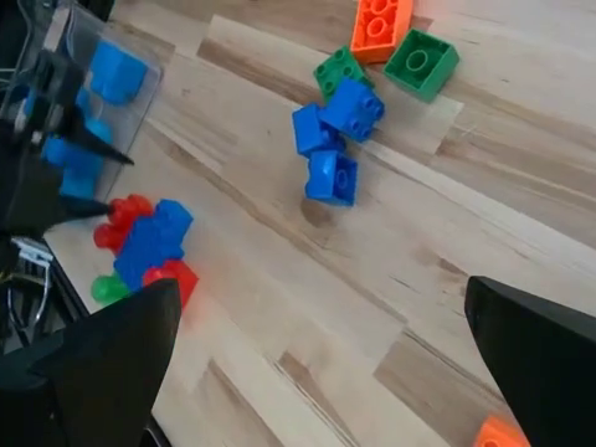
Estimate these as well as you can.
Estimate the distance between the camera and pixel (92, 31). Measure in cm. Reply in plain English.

54.1 cm from the camera.

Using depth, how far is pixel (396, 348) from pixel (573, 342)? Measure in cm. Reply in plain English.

About 19.4 cm.

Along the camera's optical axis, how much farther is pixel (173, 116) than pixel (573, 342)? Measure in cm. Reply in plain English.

Pixel (173, 116) is 35.1 cm farther back.

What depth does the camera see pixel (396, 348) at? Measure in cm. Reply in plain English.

25.6 cm, roughly.

